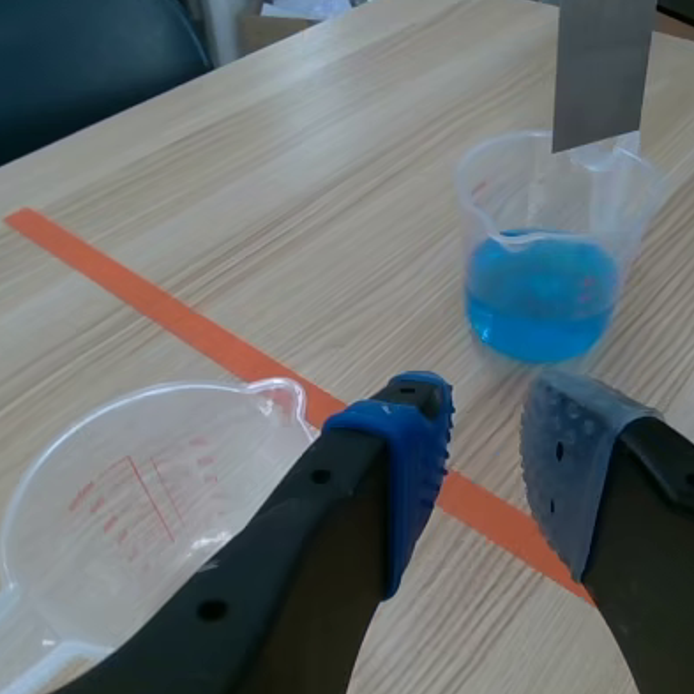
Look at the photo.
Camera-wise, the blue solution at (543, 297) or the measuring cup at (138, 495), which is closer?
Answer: the measuring cup
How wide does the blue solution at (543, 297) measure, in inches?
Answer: 2.8 in
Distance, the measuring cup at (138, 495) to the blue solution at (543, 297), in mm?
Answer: 191 mm
